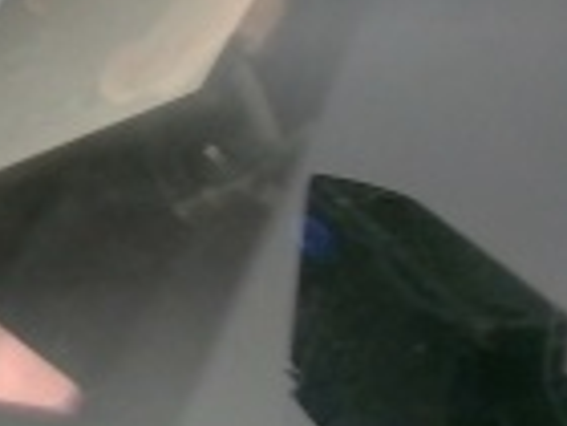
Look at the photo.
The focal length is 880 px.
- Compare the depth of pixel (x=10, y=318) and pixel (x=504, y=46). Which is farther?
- pixel (x=504, y=46)
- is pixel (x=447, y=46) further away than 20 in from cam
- no
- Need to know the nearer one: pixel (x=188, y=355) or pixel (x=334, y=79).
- pixel (x=188, y=355)
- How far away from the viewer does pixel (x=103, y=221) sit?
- roughly 9.7 in
